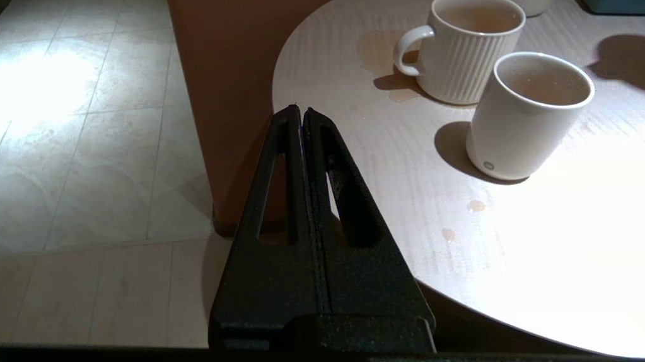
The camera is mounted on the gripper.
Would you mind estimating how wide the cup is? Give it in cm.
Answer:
7.3 cm.
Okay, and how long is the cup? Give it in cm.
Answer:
11.8 cm.
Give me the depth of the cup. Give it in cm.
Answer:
32.4 cm.
